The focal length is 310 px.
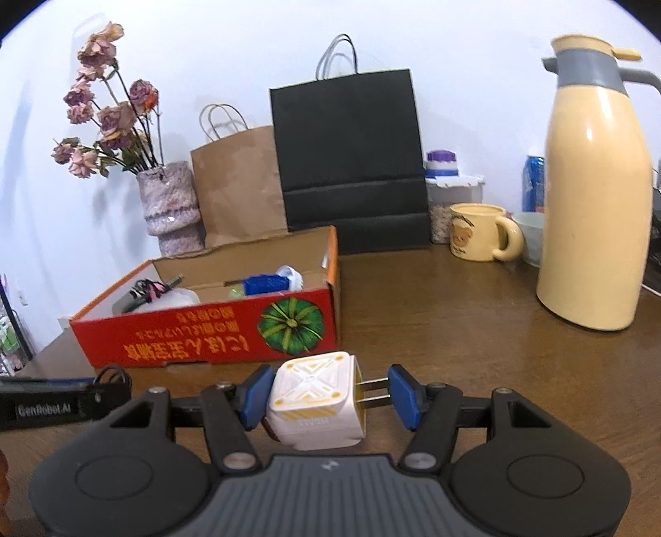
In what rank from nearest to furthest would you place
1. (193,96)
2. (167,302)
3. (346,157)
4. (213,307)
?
(213,307)
(167,302)
(346,157)
(193,96)

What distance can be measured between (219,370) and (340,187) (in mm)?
368

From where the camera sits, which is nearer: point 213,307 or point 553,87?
point 213,307

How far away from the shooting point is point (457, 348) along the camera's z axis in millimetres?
265

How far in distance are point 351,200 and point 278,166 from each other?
0.171 m

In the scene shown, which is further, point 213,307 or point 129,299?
point 129,299

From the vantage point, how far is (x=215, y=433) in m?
0.066

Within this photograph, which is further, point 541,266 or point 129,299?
point 129,299

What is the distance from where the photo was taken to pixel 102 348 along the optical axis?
288 mm

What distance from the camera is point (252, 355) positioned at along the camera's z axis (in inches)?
11.21

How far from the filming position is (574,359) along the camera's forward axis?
8.31 inches

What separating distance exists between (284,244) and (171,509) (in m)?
0.447

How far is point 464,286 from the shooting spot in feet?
1.224

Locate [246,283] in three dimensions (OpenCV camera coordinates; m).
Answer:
(-0.098, -0.017, 0.344)

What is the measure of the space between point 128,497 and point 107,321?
1.011 ft

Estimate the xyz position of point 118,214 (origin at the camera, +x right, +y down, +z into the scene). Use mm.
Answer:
(-620, -245, 712)

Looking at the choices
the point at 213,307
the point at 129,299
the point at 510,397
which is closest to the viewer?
the point at 510,397

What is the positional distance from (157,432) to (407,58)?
0.691m

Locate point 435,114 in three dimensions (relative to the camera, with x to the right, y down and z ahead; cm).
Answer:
(21.1, -37.6, 52.0)

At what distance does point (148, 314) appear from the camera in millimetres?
262

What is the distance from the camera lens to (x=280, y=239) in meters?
0.463

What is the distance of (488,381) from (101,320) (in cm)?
38.5

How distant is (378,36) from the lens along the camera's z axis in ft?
1.490
